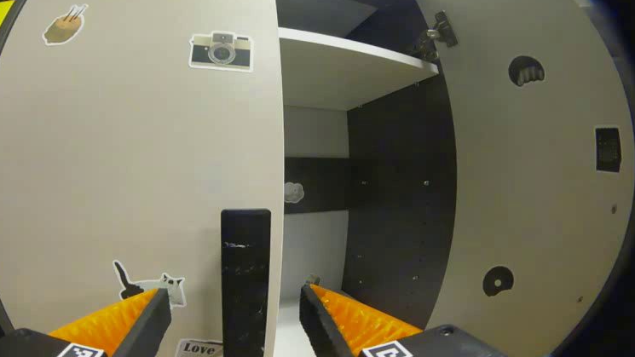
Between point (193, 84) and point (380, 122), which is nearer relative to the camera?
point (193, 84)

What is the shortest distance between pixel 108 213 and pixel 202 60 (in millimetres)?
144

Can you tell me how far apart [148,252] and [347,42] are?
307 mm

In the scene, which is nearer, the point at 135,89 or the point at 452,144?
the point at 135,89

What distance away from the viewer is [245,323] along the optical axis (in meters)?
0.153

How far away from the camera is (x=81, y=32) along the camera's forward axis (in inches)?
4.81

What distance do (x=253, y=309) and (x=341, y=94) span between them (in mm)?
400

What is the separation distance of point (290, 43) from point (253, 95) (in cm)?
11.8

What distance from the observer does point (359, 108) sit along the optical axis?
0.527m

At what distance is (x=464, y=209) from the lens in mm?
312

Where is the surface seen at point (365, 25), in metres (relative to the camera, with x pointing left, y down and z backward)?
(-0.115, -0.319, -0.444)

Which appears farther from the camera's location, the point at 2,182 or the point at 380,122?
the point at 380,122

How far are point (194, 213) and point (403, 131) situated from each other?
353mm

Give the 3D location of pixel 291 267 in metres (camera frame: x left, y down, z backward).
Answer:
(0.043, 0.208, -0.533)

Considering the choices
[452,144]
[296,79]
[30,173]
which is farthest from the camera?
[296,79]

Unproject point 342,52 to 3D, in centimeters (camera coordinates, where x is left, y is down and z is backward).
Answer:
(-3.8, -16.1, -28.6)

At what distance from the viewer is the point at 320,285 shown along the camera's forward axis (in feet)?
1.858

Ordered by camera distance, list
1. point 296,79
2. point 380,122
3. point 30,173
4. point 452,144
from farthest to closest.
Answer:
point 380,122
point 296,79
point 452,144
point 30,173

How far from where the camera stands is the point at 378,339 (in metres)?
0.094

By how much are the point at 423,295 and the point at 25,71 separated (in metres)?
0.558

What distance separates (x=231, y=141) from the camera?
18.0 cm

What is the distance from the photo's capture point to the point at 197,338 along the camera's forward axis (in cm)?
16.8

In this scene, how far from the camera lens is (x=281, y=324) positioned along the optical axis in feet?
1.390
